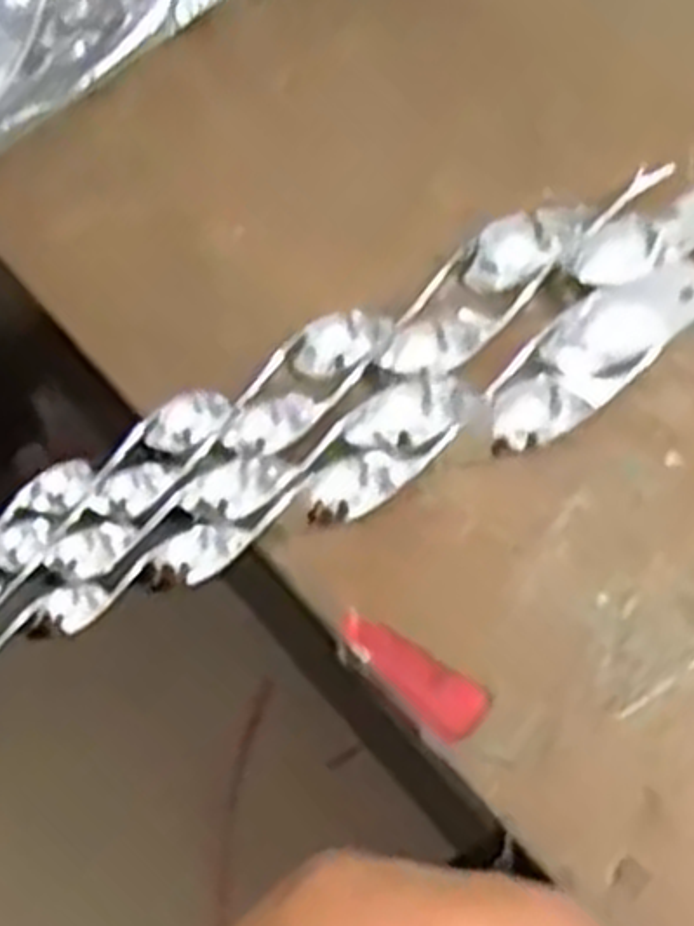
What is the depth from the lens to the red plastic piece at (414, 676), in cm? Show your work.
Edge pixels: (339, 630), (479, 724)
Real span parallel to the image plane: about 4.8 cm
Span in pixels = sqrt((479 - 339)^2 + (724 - 630)^2) = 169 px
Focal length: about 1280 px
Depth = focal length * real span / span in pixels = 1280 * 4.8 / 169 = 36.4 cm
